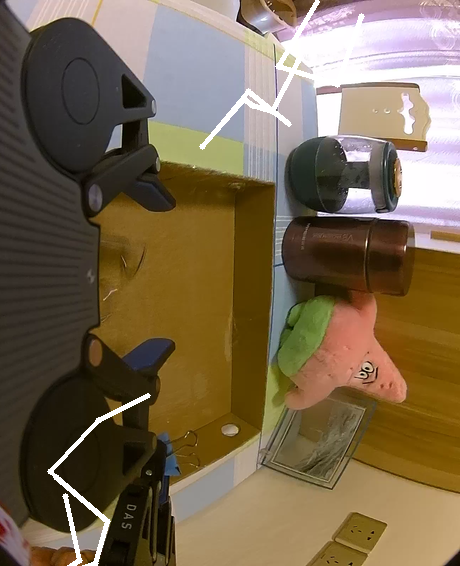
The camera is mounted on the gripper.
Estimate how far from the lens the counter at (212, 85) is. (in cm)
26.1
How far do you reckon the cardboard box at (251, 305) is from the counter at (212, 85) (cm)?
27.9
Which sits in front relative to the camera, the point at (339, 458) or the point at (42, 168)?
point at (42, 168)
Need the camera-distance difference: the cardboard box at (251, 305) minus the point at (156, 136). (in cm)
8.8
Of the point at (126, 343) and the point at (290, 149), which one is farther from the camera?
point at (290, 149)
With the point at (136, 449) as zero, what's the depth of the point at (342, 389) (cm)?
39.0
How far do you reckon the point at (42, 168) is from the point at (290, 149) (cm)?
41.0
